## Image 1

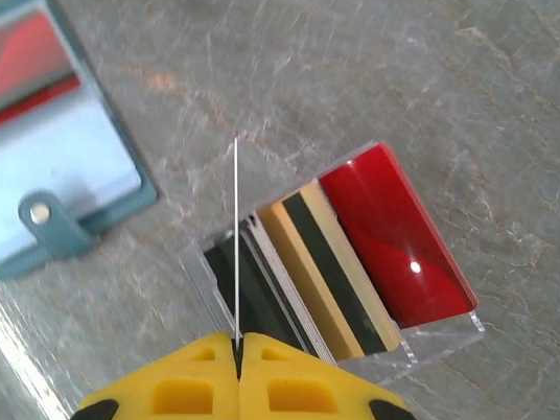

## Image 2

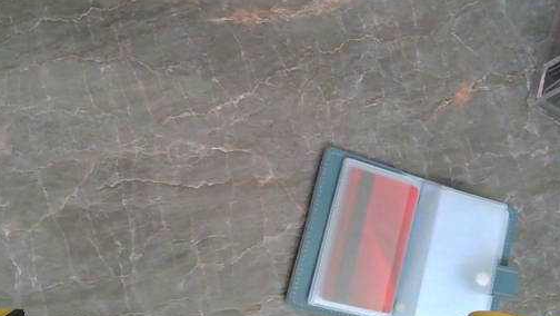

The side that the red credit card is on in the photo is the right.
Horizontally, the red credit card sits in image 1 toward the right.
